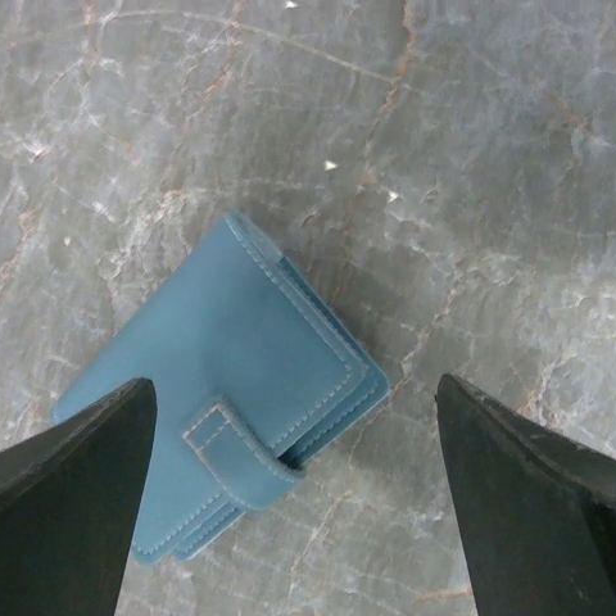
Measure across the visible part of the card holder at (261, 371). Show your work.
Physical span ≈ 8.0 cm
Edges: (127, 323), (292, 488)
Apparent span = √((292 - 127)² + (488 - 323)²) = 233 px
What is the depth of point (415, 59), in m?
0.18
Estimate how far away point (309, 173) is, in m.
0.19
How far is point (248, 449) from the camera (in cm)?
17.4
